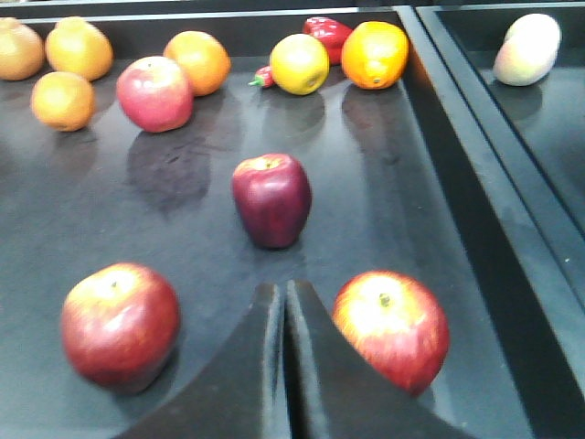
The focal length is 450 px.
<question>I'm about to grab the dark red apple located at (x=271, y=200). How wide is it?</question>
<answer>6.9 cm.</answer>
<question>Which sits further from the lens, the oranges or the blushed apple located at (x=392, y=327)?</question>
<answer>The oranges.</answer>
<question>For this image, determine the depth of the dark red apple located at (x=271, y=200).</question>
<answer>39.2 cm.</answer>
